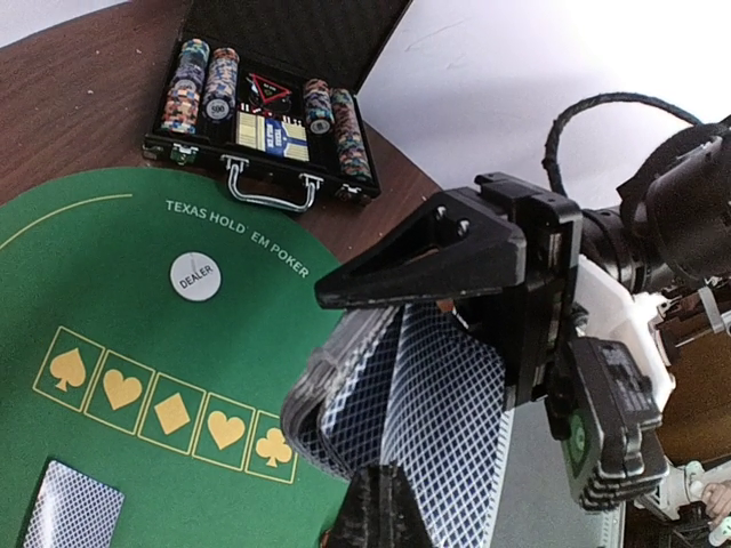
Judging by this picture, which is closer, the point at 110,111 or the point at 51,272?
the point at 51,272

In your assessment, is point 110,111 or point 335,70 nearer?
point 110,111

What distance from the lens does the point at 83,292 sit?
0.251 meters

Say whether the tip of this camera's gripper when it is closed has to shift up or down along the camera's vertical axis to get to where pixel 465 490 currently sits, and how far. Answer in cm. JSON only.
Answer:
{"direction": "down", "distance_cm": 1.8}

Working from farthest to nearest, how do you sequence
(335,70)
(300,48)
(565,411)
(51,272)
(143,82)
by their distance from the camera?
(335,70), (300,48), (143,82), (51,272), (565,411)

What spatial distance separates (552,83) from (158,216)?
59.0 centimetres

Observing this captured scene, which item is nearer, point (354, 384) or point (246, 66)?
point (354, 384)

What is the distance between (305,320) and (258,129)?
0.763ft

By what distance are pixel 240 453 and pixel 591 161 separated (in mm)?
676

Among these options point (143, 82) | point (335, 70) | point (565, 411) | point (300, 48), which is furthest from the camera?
point (335, 70)

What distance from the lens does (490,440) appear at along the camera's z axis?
0.136 metres

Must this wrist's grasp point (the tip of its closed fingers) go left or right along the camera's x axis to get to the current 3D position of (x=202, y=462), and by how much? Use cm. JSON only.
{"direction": "left", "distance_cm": 13.6}

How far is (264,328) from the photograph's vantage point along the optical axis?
343 millimetres

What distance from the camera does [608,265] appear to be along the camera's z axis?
0.158 metres

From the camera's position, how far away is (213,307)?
32.0cm

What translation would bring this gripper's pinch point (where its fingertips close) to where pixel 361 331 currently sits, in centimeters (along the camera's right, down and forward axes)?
(-0.6, -3.7, 3.2)

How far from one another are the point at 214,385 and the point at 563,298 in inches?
10.55

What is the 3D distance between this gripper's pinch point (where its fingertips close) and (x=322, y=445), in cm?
2.6

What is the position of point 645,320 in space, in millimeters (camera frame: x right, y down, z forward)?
(91, 12, 108)

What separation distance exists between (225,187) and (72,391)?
255 millimetres

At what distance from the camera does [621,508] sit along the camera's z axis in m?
0.595

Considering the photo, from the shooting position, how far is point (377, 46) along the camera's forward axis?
1.711 ft

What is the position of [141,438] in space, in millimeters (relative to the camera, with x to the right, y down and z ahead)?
(-176, 115, 236)

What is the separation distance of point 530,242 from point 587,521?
63.1cm

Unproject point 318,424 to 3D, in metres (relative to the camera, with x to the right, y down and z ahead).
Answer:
(-0.016, 0.038, 0.101)

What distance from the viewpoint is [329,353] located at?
116 mm

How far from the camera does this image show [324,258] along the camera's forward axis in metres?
0.424
